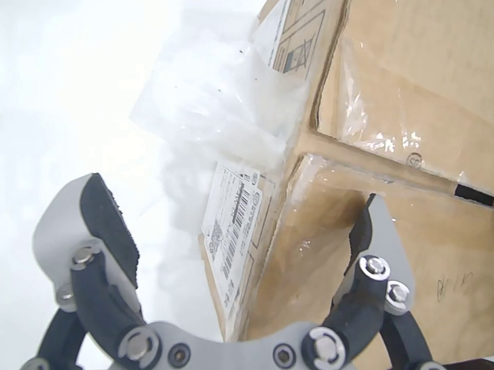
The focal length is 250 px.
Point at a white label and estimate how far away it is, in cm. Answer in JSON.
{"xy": [235, 199], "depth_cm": 17.2}
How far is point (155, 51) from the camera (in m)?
0.221
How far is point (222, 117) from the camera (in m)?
0.247
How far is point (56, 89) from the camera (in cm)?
20.9
